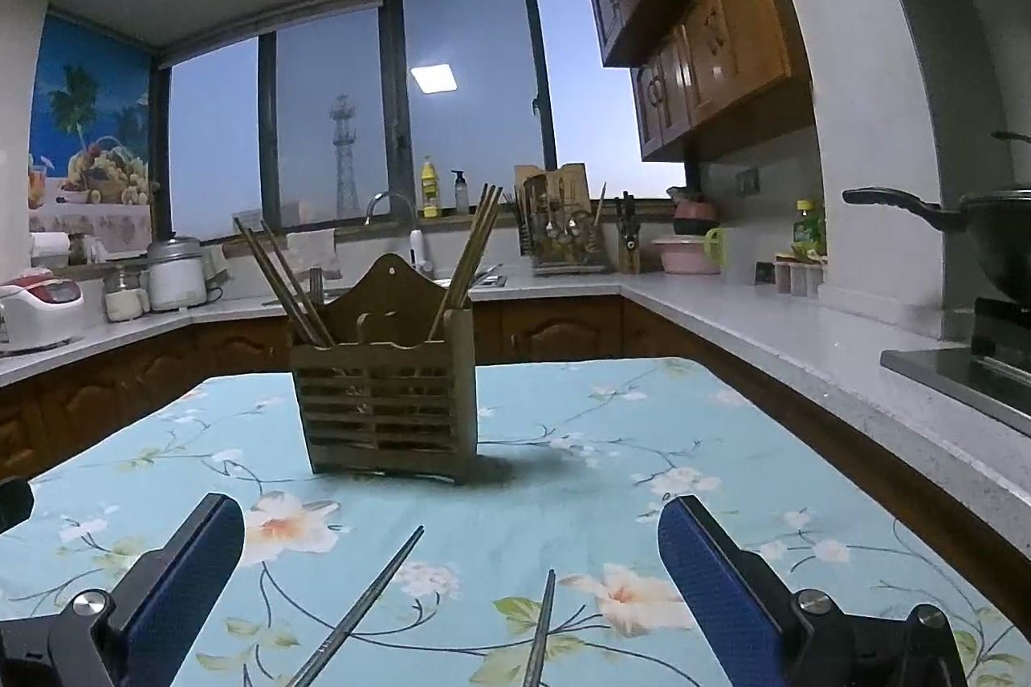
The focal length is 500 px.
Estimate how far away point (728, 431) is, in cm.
42.4
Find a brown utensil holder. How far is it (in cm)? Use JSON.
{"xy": [379, 405], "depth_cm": 39.8}
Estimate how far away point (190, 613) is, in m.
0.075
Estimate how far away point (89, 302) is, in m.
1.630
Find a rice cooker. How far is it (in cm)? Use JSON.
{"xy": [173, 261], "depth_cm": 181.3}
